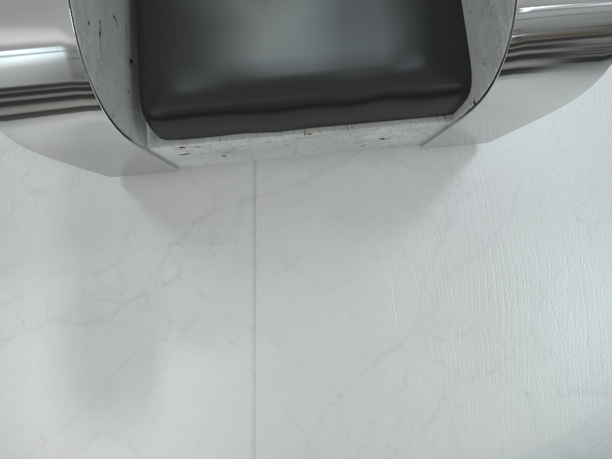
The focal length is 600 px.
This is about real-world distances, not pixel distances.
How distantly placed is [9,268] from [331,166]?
2.44 ft

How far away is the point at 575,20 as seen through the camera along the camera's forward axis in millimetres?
727

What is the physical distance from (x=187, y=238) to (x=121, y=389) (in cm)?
36

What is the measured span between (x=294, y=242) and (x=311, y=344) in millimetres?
227

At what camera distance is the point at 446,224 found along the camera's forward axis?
4.39ft

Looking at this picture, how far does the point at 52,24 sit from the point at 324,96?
0.38m

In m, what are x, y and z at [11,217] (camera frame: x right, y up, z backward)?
(-0.65, 0.03, -1.32)

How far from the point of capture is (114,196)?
1325 millimetres

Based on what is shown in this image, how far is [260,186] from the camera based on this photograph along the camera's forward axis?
1.33 metres

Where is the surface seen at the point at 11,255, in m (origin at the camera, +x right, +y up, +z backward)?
(-0.65, -0.06, -1.32)

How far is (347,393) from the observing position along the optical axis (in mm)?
1332

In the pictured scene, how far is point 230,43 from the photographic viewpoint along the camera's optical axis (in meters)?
0.90

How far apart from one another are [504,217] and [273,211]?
1.67ft

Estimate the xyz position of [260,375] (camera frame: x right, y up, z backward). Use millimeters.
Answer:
(-99, -319, -1328)

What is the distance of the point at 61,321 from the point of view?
1321 mm

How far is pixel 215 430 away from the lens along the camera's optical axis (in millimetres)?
1326

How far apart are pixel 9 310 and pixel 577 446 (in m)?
1.27

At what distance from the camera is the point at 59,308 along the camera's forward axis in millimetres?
1321
